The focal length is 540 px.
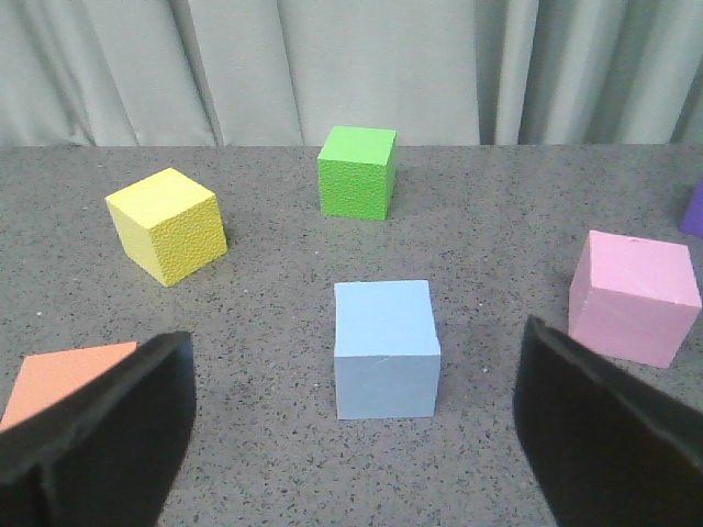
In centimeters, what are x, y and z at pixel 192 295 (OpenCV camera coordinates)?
(-12.4, 4.4, 41.9)

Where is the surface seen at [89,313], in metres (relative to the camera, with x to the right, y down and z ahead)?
(-0.197, 0.056, 0.407)

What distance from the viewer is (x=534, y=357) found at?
99mm

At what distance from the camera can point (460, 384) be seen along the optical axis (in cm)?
35.2

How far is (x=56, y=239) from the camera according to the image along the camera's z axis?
1.567 ft

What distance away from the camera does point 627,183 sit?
525 mm

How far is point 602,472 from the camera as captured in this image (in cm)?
7.9

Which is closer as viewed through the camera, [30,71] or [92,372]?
[92,372]

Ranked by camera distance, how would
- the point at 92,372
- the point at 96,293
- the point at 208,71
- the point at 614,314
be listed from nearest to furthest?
the point at 92,372 → the point at 614,314 → the point at 96,293 → the point at 208,71

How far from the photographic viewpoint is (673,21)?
1.703 feet

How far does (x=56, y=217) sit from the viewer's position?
1.648 feet

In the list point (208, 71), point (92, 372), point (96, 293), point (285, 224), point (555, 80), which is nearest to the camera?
point (92, 372)

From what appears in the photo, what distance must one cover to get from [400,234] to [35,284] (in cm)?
30.0

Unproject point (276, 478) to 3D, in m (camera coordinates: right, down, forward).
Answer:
(-0.043, 0.135, 0.306)

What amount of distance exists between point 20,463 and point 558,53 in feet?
1.969

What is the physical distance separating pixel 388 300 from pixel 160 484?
0.241m

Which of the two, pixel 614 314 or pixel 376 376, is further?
pixel 614 314

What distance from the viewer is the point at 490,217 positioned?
48.8cm

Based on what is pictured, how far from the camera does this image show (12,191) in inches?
21.21

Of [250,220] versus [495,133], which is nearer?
[250,220]

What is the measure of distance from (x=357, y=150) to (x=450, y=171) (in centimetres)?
12.7

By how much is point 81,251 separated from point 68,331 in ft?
0.303

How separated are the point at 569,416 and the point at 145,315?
0.370 m
